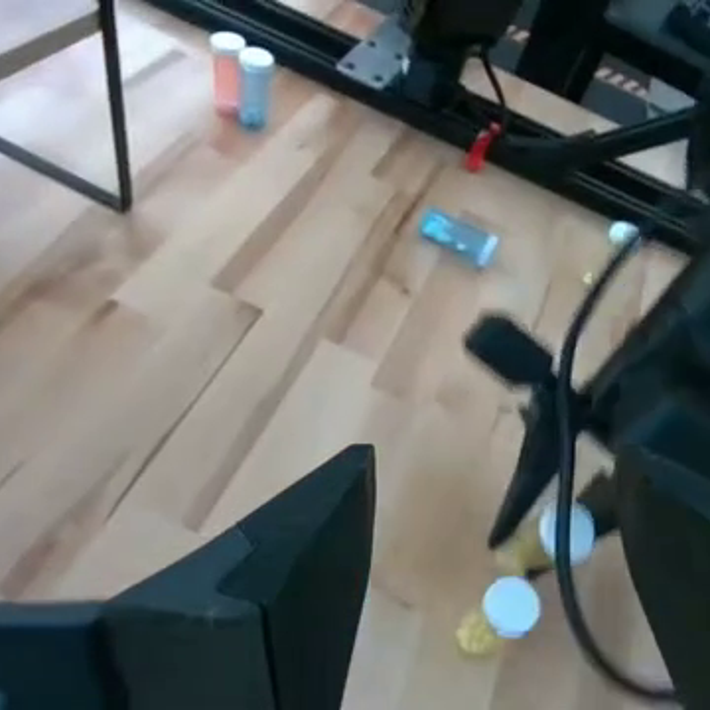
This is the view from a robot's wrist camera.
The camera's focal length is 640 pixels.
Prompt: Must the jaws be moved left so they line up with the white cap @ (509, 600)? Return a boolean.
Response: false

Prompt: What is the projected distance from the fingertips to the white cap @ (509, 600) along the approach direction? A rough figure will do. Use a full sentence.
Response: The remaining forward travel before the fingers are even with the white cap @ (509, 600) is 15 cm.

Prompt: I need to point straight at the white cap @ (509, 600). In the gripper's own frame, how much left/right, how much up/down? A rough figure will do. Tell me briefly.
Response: It's 2 cm right and 16 cm down.

